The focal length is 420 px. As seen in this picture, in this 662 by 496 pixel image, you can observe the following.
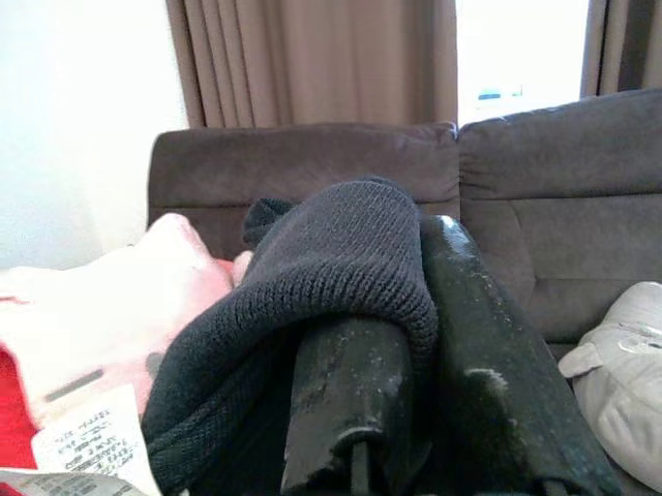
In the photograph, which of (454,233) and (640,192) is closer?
(454,233)

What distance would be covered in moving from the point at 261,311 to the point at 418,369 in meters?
0.03

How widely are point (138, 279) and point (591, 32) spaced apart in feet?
4.21

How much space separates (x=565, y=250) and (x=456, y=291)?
0.89m

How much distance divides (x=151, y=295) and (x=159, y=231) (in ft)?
0.52

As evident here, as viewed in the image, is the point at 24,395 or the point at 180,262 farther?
the point at 180,262

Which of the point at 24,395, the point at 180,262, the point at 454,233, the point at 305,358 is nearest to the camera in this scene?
the point at 305,358

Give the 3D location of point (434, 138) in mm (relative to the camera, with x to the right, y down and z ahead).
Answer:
(235, -237, 951)

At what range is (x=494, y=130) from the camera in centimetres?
93.2

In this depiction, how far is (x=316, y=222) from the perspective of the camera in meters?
0.08

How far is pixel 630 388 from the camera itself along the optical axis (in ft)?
1.72

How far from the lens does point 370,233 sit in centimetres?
6.9

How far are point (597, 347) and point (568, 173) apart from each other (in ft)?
1.32

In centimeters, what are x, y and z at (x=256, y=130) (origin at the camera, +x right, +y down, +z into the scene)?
(-18.7, -27.8, 103.4)

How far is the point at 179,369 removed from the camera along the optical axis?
71mm

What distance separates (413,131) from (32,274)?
783 mm

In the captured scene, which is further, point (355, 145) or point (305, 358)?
point (355, 145)

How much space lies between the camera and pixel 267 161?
3.244 ft

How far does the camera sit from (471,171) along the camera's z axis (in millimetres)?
933

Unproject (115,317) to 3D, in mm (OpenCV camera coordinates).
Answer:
(-308, 106, 592)

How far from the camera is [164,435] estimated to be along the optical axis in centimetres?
7.4

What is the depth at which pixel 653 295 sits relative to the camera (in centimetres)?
73.7

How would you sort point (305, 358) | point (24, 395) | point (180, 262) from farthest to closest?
point (180, 262) > point (24, 395) > point (305, 358)
